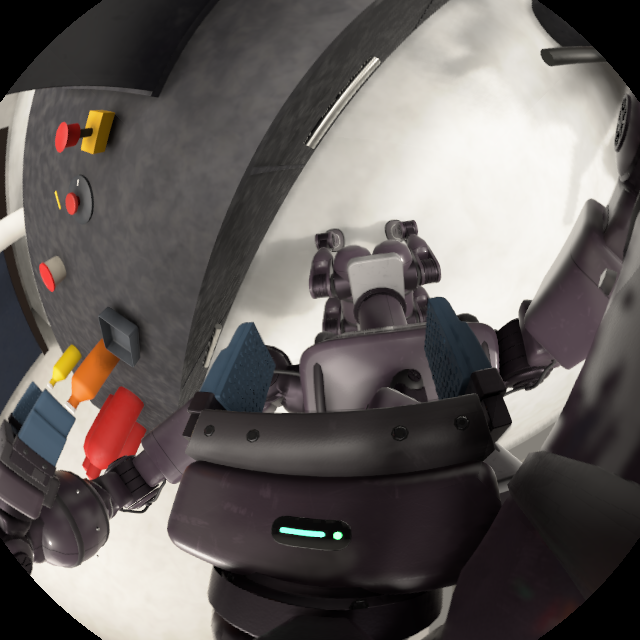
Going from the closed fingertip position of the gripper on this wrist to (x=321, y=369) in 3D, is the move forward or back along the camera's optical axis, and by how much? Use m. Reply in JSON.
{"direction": "forward", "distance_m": 0.199}

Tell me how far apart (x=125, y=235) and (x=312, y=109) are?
1.896 feet

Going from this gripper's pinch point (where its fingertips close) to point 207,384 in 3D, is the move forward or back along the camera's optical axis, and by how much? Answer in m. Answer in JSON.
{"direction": "back", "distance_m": 0.036}

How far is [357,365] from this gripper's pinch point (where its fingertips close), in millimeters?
201

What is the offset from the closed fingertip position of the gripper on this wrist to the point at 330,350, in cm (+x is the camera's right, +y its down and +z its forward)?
(0.2, 3.4, 19.8)

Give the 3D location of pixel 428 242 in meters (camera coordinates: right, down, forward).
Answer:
(0.639, -0.456, 1.219)

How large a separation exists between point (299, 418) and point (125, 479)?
0.462m

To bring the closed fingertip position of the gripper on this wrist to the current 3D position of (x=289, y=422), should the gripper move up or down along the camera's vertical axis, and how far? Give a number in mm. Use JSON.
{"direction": "down", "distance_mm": 22}

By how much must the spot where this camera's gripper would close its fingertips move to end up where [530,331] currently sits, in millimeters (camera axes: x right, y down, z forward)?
(251, 5, 77)

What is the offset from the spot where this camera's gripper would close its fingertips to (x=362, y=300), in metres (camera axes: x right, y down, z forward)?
(0.136, -0.077, 0.674)

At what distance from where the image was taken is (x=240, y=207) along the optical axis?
1.686ft

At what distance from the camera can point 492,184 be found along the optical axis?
0.922 m

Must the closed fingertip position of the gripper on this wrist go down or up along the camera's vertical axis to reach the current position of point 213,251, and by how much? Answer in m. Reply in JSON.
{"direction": "up", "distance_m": 0.146}

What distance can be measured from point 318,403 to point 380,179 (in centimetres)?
116.1

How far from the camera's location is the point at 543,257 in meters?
1.103

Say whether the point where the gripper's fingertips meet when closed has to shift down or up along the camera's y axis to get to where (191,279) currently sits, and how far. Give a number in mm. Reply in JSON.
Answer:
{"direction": "up", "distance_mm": 98}

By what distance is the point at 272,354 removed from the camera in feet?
1.277

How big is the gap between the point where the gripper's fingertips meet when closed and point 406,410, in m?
0.074

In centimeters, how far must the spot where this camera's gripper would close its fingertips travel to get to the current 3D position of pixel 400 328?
24.9

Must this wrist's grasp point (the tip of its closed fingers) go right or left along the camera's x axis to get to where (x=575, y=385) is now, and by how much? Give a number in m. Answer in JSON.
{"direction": "right", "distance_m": 0.042}
